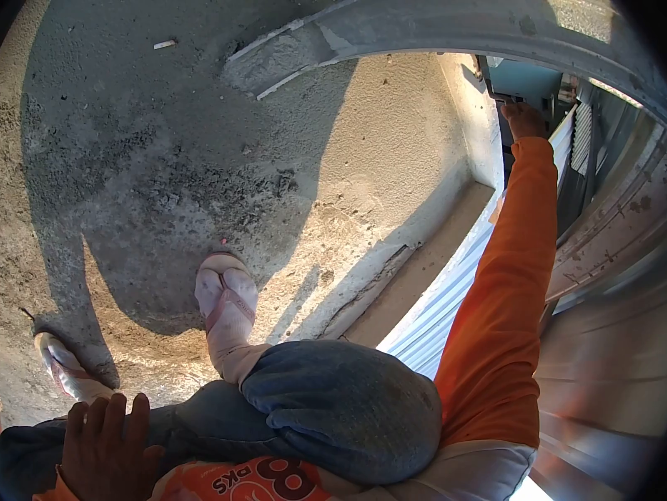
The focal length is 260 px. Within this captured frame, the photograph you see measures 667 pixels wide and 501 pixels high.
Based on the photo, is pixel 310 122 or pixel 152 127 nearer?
pixel 152 127

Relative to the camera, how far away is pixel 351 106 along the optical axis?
1.246 feet

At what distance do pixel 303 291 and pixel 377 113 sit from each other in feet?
1.250

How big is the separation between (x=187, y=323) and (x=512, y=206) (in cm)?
55.0

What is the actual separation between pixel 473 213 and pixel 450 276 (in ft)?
0.612

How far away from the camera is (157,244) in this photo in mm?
313

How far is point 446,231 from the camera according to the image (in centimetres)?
63.9

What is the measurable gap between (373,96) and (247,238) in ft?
1.080

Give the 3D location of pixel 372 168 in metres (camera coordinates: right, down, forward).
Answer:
(0.075, -0.155, 0.466)

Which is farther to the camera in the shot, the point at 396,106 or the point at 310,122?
the point at 396,106

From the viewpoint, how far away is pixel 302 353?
25.3 cm

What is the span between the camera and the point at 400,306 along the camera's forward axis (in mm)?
604

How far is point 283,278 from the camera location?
0.481 metres

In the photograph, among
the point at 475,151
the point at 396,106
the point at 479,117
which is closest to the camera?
the point at 396,106

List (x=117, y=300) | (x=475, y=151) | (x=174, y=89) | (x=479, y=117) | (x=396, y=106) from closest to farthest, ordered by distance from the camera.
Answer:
(x=174, y=89), (x=117, y=300), (x=396, y=106), (x=479, y=117), (x=475, y=151)

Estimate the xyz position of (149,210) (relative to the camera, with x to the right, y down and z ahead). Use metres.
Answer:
(-0.254, -0.058, 0.287)

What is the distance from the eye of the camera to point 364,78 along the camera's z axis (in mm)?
364

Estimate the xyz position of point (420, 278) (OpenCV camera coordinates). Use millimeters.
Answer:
(219, 68, 616)

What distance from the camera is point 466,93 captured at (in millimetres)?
437

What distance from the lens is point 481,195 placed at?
63.8 cm

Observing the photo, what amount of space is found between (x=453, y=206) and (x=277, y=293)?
20.84 inches

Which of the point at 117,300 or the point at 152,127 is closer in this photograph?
the point at 152,127

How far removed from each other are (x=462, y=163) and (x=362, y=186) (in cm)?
36.7
